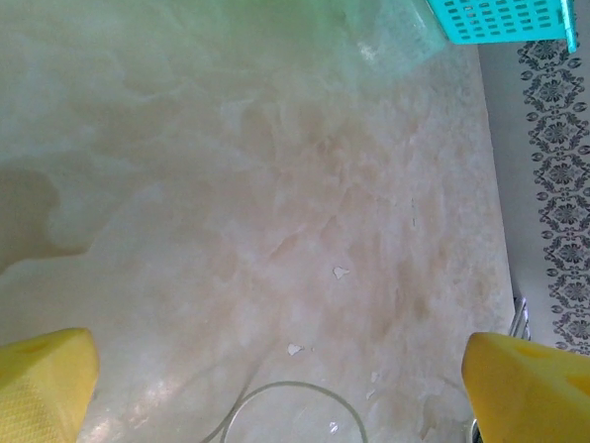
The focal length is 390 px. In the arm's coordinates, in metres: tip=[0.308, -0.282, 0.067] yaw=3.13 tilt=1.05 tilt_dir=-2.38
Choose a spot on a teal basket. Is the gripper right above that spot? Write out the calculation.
Teal basket: at (482, 4)
Going straight down, the gripper lands at: (157, 333)
Error right in the image ≈ 0.270 m
Error up in the image ≈ 0.260 m
Image right, in the arm's axes = (cos(yaw), sin(yaw)) = (cos(3.13), sin(3.13)) = (-1.000, 0.012)
Image up, in the arm's axes = (-sin(yaw), cos(yaw)) = (-0.012, -1.000)
Move = error right × image right + error up × image up = 0.270 × (-1.000, 0.012) + 0.260 × (-0.012, -1.000) = (-0.273, -0.257) m
New position = tip + move = (0.308, -0.282) + (-0.273, -0.257) = (0.035, -0.539) m
Distance to move = √((-0.273)² + (-0.257)²) = 0.375 m
Lined up (within 0.02 m)? 0.375 ≥ 0.02, so no
